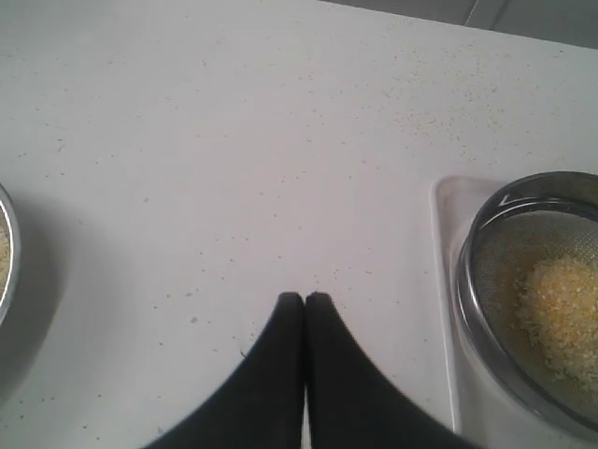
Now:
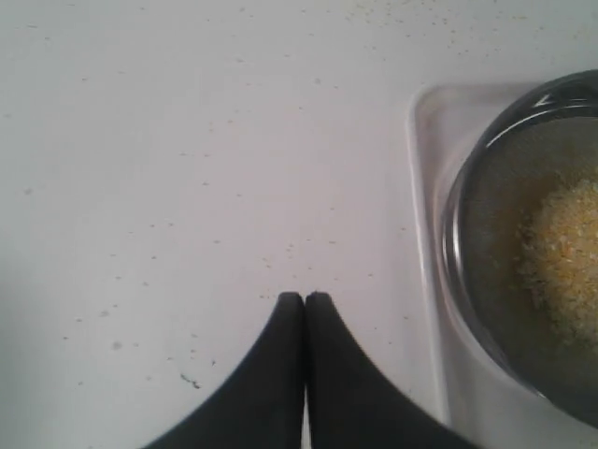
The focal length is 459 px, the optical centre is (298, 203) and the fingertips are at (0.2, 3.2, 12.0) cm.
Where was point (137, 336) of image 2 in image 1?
[211, 315]
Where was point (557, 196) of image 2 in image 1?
[545, 264]
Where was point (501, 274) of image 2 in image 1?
[503, 316]
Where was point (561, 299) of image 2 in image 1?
[552, 340]
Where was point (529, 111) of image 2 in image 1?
[519, 200]
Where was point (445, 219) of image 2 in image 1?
[458, 269]
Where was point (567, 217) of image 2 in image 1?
[554, 277]
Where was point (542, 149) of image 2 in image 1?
[531, 230]
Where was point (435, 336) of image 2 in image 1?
[450, 355]
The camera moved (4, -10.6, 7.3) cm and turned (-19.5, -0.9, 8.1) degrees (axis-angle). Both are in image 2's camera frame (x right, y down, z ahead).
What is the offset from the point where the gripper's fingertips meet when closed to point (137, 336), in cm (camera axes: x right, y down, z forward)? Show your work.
In image 1: (211, 315)
Lens distortion: small
Corrected for the turn = (211, 315) rotated by (19.5, 0.9, -8.1) degrees = (226, 167)
Shift in y = 167 - 336 = -169 px
Pixels from centre = 167 - 203 = -36 px
Depth = (focal length * move down - pixels from centre * move ahead) / shift = (459 * (-10.6) - (-36) * 7.3) / (-169) = (-4865.4 - (-262.8)) / (-169) = -4602.6 / (-169) = 27.2 cm
Right of the camera = (x - centre x) * depth / focal length = (137 - 298) * 27.2 / 459 = -9.5 cm
Down from the camera = (y - centre y) * depth / focal length = (336 - 203) * 27.2 / 459 = 7.9 cm
Offset = (right, down, depth) - fingertips = (-9.5, 7.9, 27.2) - (0.2, 3.2, 12.0) = (-9.7, 4.7, 15.2) cm
Between the fingers? no
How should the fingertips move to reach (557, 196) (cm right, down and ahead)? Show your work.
In image 1: (545, 264)
Lens distortion: small
Corrected for the turn = (545, 264) rotated by (19.5, 0.9, -8.1) degrees = (556, 69)
Shift in y = 69 - 196 = -127 px
Pixels from centre = 69 - 203 = -134 px
Depth = (focal length * move down - pixels from centre * move ahead) / shift = (459 * (-10.6) - (-134) * 7.3) / (-127) = (-4865.4 - (-978.2)) / (-127) = -3887.2 / (-127) = 30.6 cm
Right of the camera ≈ 17.1 cm
Down from the camera ≈ -0.4 cm
Offset = (right, down, depth) - fingertips = (17.1, -0.4, 30.6) - (0.2, 3.2, 12.0) = (16.9, -3.6, 18.6) cm
Between the fingers? no
